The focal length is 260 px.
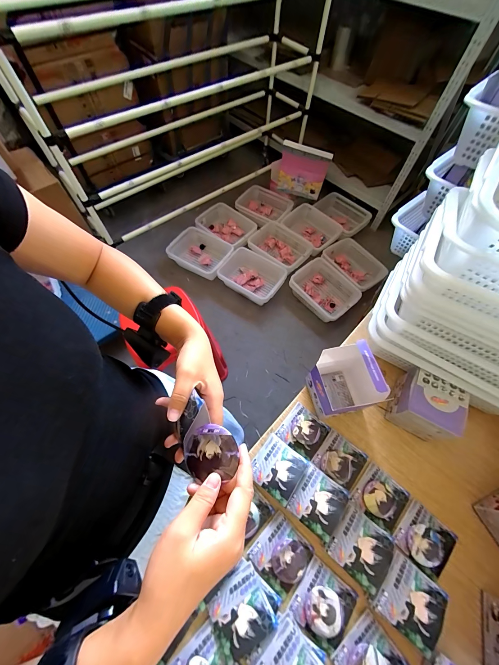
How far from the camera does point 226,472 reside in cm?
24.1

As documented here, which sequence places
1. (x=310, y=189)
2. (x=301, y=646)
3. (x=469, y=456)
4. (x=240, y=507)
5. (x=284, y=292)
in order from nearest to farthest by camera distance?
(x=240, y=507) → (x=301, y=646) → (x=469, y=456) → (x=284, y=292) → (x=310, y=189)

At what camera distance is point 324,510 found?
0.422 metres

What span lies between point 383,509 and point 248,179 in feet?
6.226

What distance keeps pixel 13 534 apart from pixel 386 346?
546mm

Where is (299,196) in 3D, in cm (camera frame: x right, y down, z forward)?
(33.9, -92.7, 173.9)

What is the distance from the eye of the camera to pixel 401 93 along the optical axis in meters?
1.330

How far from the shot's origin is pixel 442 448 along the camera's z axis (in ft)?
1.689

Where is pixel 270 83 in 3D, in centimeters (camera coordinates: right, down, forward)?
(14.3, -166.9, 171.4)

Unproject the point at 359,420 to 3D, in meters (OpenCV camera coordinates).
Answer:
(0.228, 0.183, 0.529)

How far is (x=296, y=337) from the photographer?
140.7cm

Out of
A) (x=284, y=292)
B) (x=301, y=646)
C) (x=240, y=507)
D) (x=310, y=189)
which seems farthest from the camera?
(x=310, y=189)

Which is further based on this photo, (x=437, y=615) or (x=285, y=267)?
(x=285, y=267)

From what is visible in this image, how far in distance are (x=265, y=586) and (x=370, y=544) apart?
0.181 m

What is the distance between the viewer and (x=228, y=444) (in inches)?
9.57

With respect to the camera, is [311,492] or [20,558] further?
[311,492]

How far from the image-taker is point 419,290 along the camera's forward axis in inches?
15.79

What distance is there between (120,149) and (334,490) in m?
2.040

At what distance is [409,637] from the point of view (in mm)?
364

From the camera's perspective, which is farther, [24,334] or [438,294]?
[438,294]

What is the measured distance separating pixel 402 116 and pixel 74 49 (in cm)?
167.7

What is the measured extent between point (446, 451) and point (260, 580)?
0.422 meters

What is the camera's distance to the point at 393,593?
0.389 meters
